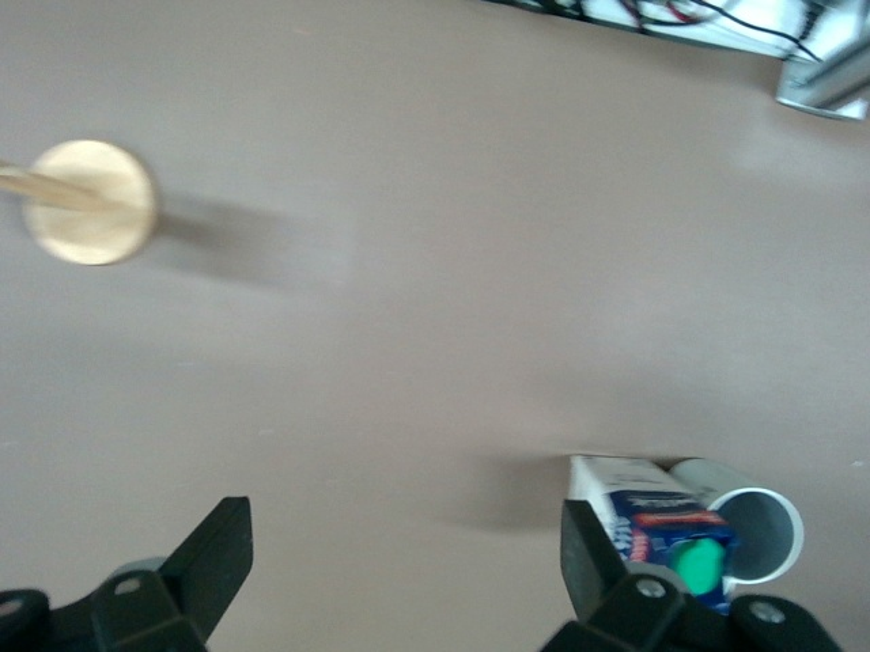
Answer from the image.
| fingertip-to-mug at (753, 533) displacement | Right by 28 centimetres; down by 13 centimetres; forward by 27 centimetres |
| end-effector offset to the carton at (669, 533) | Right by 16 centimetres; down by 9 centimetres; forward by 18 centimetres |
